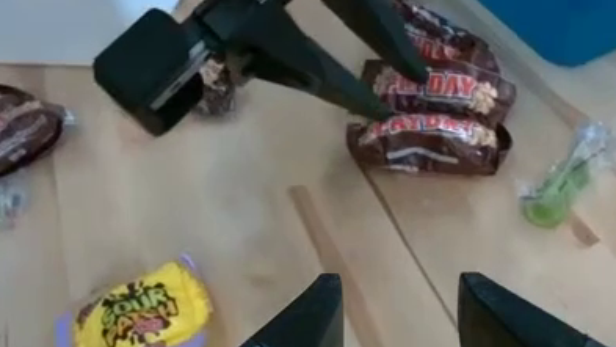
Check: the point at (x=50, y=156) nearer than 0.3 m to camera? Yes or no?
no
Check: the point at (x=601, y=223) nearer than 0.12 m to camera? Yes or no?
no
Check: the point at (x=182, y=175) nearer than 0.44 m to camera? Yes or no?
yes
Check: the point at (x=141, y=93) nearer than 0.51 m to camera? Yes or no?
yes
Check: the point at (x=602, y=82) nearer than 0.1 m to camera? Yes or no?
no
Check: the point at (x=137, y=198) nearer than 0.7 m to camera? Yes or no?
yes
